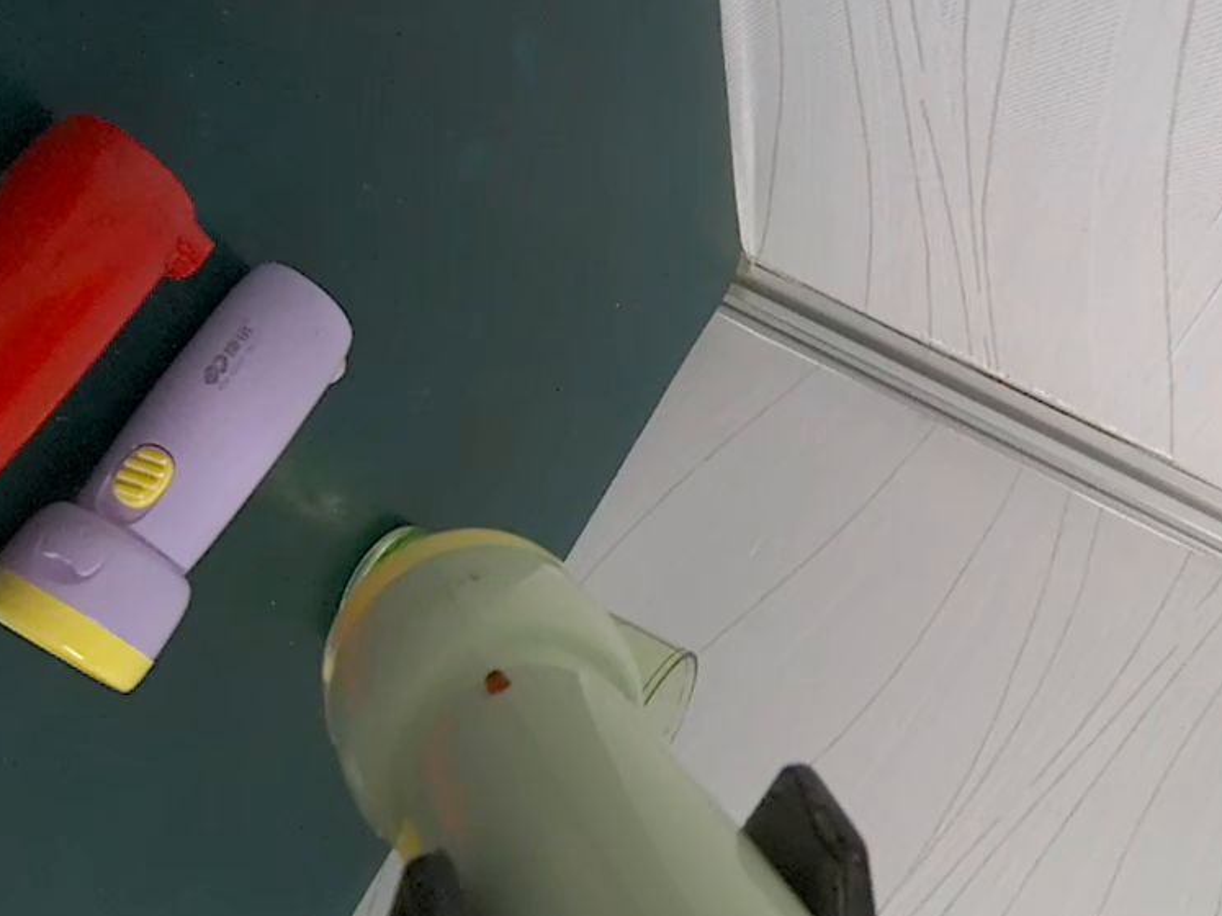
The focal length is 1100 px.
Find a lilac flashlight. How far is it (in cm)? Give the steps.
Location: (80, 589)
Edge pixels: (47, 650), (294, 271)
Span in pixels = √((294 − 47)² + (650 − 271)²) = 452 px
Actual span ≈ 11.8 cm
Depth = focal length × actual span / span in pixels = 1100 × 11.8 / 452 = 28.7 cm
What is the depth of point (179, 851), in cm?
43.6
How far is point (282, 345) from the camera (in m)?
0.317
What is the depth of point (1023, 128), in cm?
53.7
